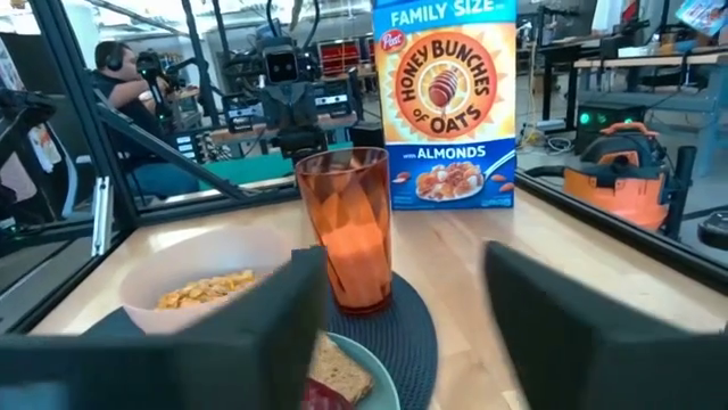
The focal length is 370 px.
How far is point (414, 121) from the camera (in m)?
0.561
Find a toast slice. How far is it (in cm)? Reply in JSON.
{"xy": [334, 370], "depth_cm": 28.3}
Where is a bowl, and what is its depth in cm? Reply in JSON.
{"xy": [231, 249], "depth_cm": 47.3}
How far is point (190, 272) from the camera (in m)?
0.448
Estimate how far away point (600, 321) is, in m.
0.062
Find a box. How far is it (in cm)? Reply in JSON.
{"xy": [446, 40], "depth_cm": 49.4}
